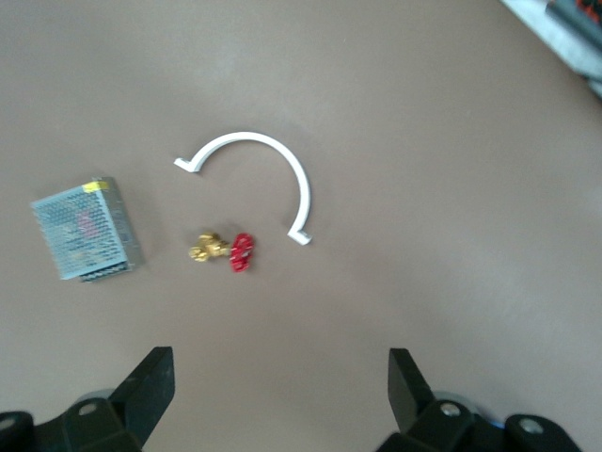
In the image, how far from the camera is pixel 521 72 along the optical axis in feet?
1.431

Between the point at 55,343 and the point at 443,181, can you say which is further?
the point at 55,343

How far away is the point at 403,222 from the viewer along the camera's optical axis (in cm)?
47.7

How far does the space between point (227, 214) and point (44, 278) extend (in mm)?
296

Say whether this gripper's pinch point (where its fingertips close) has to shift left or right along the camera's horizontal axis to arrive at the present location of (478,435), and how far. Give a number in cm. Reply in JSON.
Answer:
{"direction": "right", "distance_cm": 5.8}

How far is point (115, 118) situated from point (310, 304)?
366mm

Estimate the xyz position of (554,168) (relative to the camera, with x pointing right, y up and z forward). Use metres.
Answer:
(0.312, 0.077, 0.450)

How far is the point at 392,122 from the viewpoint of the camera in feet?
1.503

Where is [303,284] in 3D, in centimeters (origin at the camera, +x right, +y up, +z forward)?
(-0.1, -7.5, 50.1)

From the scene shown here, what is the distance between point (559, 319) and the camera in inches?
18.86

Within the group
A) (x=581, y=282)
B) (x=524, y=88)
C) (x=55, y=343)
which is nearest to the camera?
(x=524, y=88)

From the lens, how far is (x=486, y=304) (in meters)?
0.484

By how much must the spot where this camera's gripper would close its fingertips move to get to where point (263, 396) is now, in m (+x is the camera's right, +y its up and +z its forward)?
(-0.049, -0.182, 0.369)

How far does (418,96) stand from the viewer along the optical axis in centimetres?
45.1

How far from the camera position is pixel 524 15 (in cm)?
42.6

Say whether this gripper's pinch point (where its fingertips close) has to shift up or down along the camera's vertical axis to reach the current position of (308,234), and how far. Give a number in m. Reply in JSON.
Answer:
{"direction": "up", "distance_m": 0.056}

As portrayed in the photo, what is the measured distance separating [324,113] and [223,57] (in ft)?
0.486

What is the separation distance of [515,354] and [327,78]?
1.455 feet

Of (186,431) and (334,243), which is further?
(186,431)

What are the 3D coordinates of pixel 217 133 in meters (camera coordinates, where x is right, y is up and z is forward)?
(-0.113, 0.127, 0.479)

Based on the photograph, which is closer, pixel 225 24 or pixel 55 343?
pixel 225 24

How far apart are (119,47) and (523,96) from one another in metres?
0.515

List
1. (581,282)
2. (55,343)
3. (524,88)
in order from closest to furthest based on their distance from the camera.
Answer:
(524,88), (581,282), (55,343)

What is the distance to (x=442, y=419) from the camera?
0.100 meters

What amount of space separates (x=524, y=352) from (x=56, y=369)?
0.684 meters

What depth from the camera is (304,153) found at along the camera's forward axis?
473 mm

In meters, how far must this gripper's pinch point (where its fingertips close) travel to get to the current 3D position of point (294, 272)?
0.335
